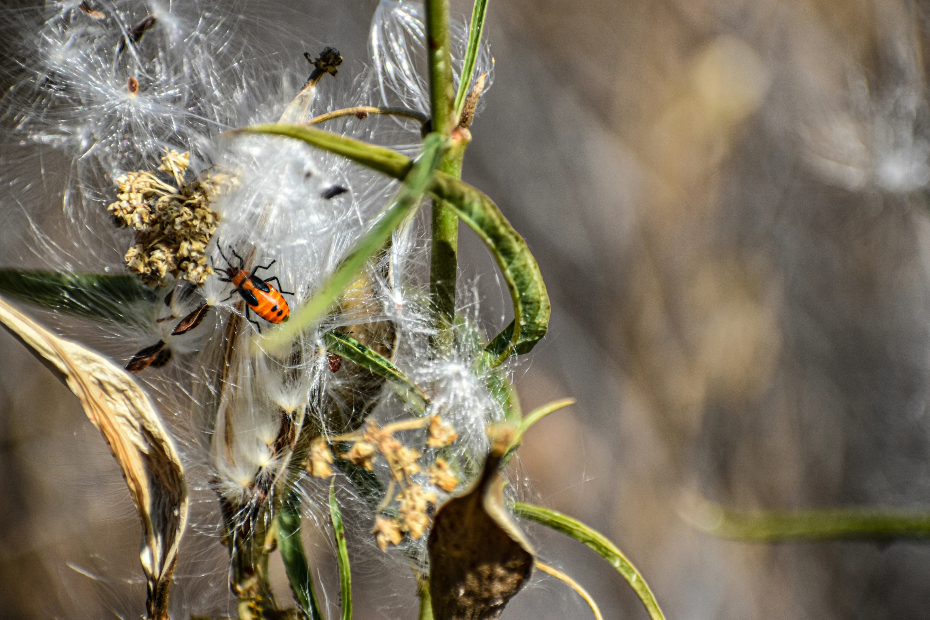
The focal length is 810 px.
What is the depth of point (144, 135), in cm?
11.8
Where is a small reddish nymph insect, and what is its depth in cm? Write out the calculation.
Position in the image: (256, 291)
Endpoints: (217, 245), (283, 321)
Span in the image = sqrt((283 - 217)^2 + (321 - 245)^2) = 101 px
Actual span: about 1.3 cm
Depth = focal length * actual span / span in the image = 810 * 1.3 / 101 = 10.4 cm
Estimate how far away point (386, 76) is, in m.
0.137
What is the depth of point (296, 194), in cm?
11.5
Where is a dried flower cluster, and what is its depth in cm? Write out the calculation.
Position in the image: (399, 473)
Endpoints: (341, 436), (436, 501)
Span in the image = sqrt((436 - 341)^2 + (501 - 436)^2) = 115 px
Actual span: about 1.4 cm
Depth = focal length * actual span / span in the image = 810 * 1.4 / 115 = 9.9 cm
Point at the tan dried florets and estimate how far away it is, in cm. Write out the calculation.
Position in the image: (169, 220)
Endpoints: (163, 285), (175, 150)
Span in the image = sqrt((175 - 163)^2 + (285 - 150)^2) = 136 px
Actual span: about 1.6 cm
Depth = focal length * actual span / span in the image = 810 * 1.6 / 136 = 9.5 cm
